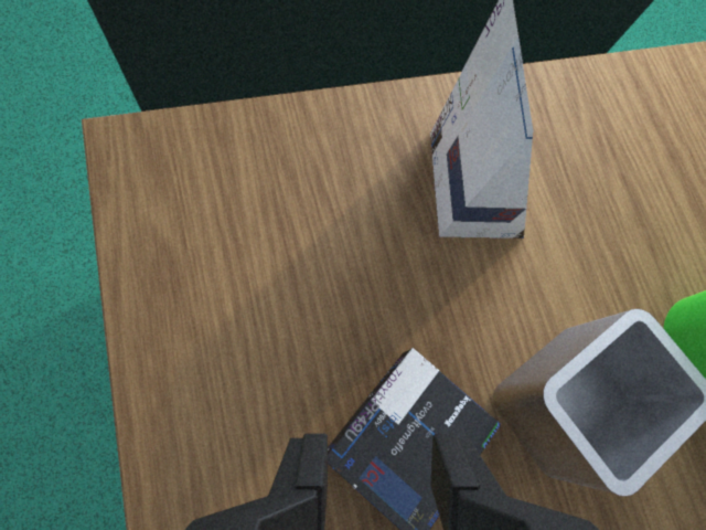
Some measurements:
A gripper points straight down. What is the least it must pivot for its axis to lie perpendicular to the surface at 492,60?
90 deg
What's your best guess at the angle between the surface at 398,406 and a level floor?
0 deg
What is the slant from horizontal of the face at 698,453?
0 deg
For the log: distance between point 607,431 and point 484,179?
208 millimeters
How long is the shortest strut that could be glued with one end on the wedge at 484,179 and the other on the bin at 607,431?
81 millimeters
